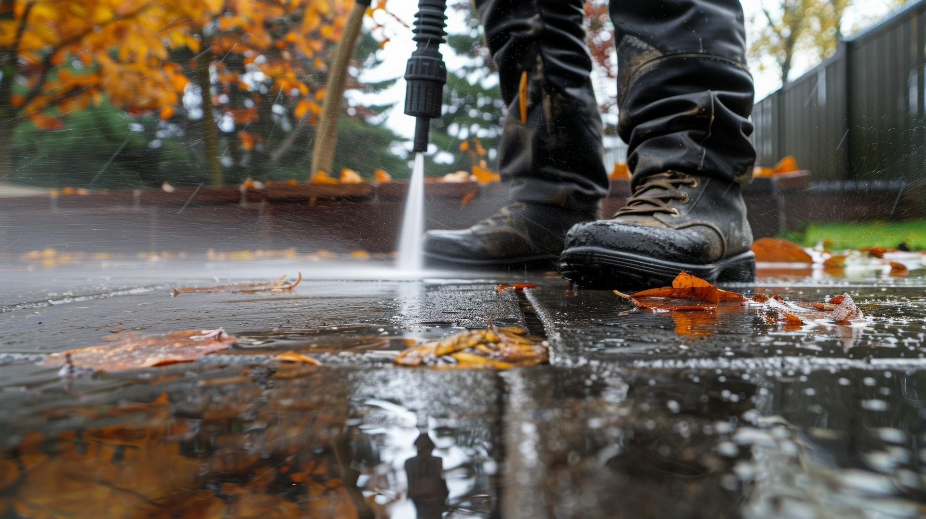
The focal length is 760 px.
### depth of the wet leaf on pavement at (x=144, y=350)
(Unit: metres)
0.55 meters

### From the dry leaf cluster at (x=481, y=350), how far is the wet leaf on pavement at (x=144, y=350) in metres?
0.24 meters

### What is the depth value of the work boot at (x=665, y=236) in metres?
0.97 meters

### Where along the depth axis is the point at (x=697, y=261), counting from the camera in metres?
0.99 meters

